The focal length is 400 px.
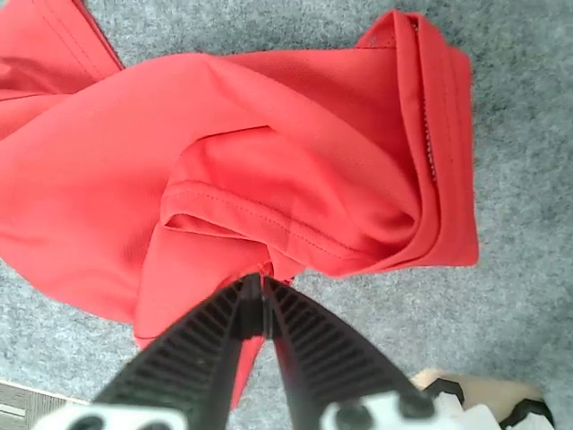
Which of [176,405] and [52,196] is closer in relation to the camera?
[176,405]

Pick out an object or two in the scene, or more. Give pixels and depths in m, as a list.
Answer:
- red shirt (268, 161): 0.189 m

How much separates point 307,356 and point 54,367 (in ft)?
0.807

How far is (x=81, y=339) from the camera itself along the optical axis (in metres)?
0.262

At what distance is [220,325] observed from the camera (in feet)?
0.343

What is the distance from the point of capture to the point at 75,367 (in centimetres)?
26.7

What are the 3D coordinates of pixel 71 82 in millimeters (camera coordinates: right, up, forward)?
(-112, 70, 213)

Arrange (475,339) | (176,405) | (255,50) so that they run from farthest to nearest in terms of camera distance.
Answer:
(475,339)
(255,50)
(176,405)

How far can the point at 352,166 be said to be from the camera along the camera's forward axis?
156 mm

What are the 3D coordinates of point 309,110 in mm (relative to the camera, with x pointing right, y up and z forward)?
(9, 40, 155)

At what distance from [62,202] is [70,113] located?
0.150 feet

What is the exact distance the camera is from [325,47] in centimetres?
20.2

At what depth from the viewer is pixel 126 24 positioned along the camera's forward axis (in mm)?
207

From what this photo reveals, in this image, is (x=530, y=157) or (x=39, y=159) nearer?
(x=39, y=159)

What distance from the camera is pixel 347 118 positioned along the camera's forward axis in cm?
18.0

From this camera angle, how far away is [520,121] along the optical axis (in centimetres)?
20.5

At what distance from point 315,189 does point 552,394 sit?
0.652ft

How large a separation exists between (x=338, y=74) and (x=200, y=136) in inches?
2.74
